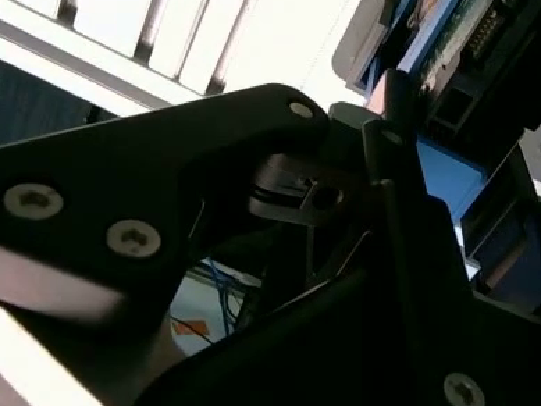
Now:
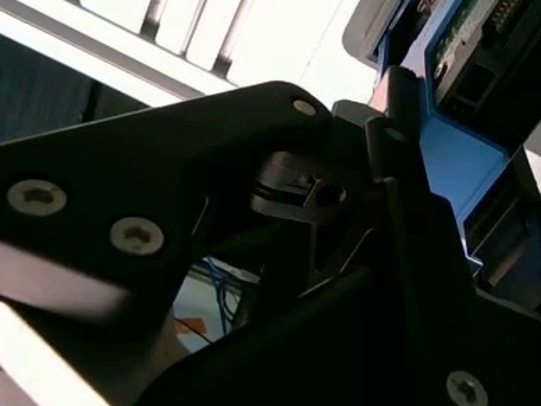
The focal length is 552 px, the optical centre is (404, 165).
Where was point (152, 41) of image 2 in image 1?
[145, 64]
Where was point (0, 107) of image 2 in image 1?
[8, 111]
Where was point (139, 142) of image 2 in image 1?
on the gripper
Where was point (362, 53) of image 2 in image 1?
[350, 79]
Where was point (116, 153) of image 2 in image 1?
on the gripper
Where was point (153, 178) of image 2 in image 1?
on the gripper
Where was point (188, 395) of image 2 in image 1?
on the gripper
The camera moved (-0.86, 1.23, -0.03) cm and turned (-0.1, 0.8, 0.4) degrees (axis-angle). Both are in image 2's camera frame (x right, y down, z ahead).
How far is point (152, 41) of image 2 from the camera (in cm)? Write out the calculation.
In image 1: (145, 64)
Lens distortion: small
Corrected for the turn = (145, 64) rotated by (0.1, -0.8, -0.4) degrees = (135, 64)
Disparity in y = 64 - 41 = 23 px
Pixels from centre = 64 - 165 = -101 px
Depth = (focal length × move down - pixels from centre × move ahead) / disparity = (552 × 1.23 - (-101) × (-0.03)) / 23 = (678.96 - 3.03) / 23 = 675.93 / 23 = 29.4 cm
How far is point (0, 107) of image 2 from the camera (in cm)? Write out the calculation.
In image 1: (8, 111)
Lens distortion: too large to triangulate
Estimated depth ≈ 121.6 cm
